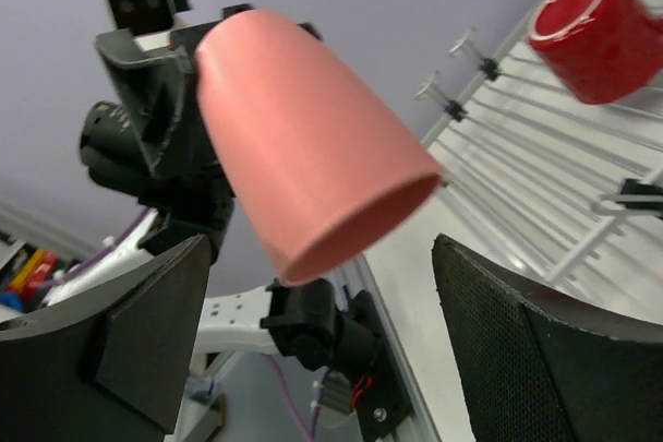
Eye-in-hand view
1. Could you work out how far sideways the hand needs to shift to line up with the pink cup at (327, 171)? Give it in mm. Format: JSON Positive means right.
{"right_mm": 3}
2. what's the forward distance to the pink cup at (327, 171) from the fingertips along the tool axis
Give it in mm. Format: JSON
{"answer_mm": 10}
